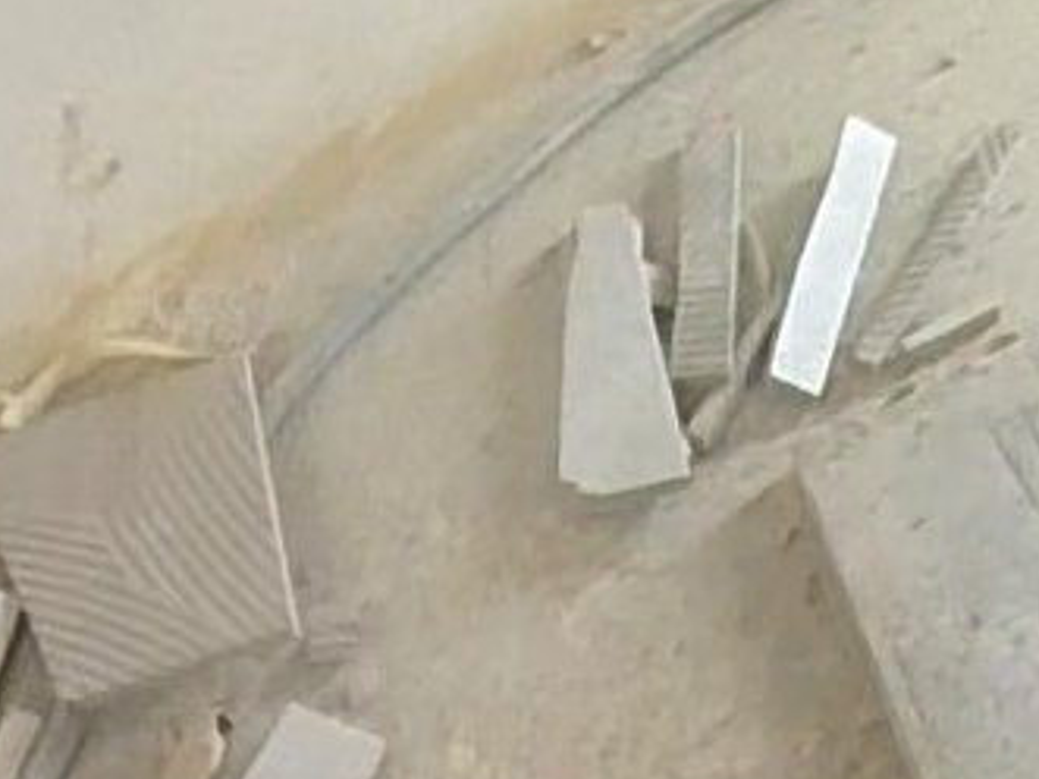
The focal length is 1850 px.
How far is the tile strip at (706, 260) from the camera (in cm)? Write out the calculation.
Edges: (712, 129), (701, 394)
True size ≈ 11.6 cm
Apparent size = √((712 − 701)² + (394 − 129)²) = 265 px
Depth = focal length × true size ÷ apparent size = 1850 × 11.6 ÷ 265 = 81.0 cm
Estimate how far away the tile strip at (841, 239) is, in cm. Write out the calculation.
Edges: (877, 125), (793, 391)
True size ≈ 12.2 cm
Apparent size = √((877 − 793)² + (391 − 125)²) = 279 px
Depth = focal length × true size ÷ apparent size = 1850 × 12.2 ÷ 279 = 80.9 cm
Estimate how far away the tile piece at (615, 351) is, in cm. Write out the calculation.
Edges: (584, 210), (645, 492)
True size ≈ 12.2 cm
Apparent size = √((645 − 584)² + (492 − 210)²) = 289 px
Depth = focal length × true size ÷ apparent size = 1850 × 12.2 ÷ 289 = 78.1 cm
